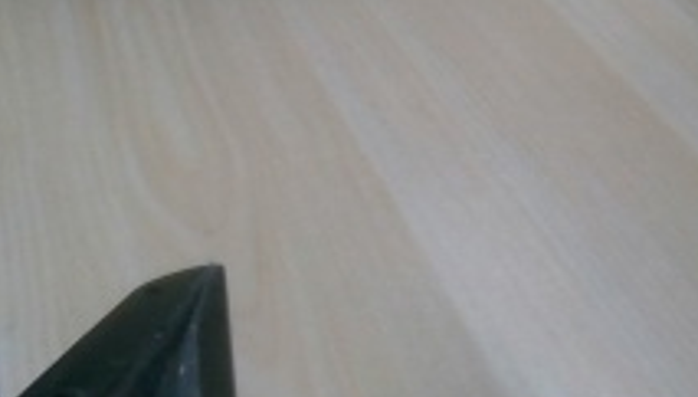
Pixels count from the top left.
[request] Report the depth value at point 506,63.
[reply] 225 mm
[request] Okay, point 624,31 versus point 44,329: which one's closer to the camera?
[reply] Point 44,329
[request] So how far away from us is point 519,205 in this picture?
[reply] 189 mm
[request] Point 103,375 and point 473,8: which is further from the camera?
[reply] Point 473,8
[request] Can you tell how far point 447,290 is from the camera?
[reply] 175 mm
